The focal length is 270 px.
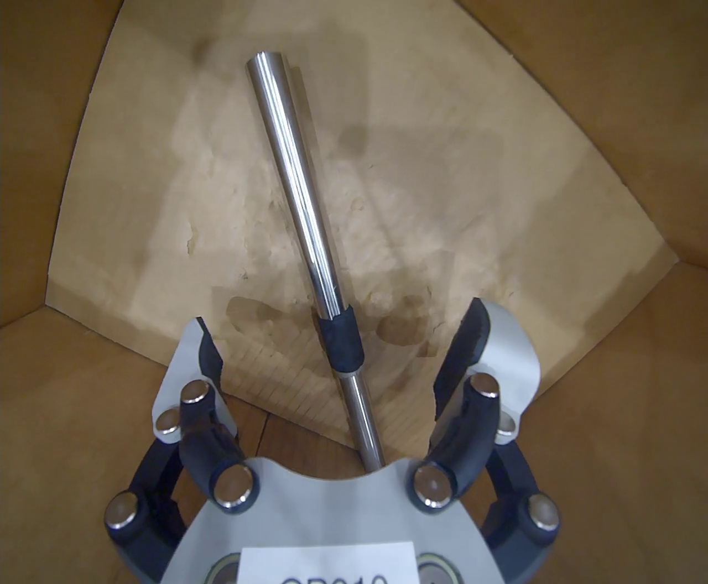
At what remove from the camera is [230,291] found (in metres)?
0.145

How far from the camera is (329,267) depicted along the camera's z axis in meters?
0.130

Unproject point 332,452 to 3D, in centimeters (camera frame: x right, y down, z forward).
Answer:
(-0.9, 11.1, 18.8)

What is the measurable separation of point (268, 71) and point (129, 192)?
8.6 cm

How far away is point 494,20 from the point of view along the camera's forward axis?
0.297 feet

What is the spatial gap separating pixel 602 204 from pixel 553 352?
0.092m

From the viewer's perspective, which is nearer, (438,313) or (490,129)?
(490,129)

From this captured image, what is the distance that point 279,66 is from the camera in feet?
0.319

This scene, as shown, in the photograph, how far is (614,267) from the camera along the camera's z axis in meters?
0.141

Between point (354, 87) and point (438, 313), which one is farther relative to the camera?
point (438, 313)

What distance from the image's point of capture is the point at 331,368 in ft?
0.549

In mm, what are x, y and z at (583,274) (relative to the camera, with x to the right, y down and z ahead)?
(134, -12, 143)

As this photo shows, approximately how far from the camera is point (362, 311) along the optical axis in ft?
0.490

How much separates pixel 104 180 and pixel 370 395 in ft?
0.592

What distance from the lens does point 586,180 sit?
0.122 metres

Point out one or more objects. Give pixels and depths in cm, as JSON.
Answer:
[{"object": "metal rod", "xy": [299, 188], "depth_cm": 11.5}]

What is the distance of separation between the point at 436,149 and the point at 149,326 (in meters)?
0.178
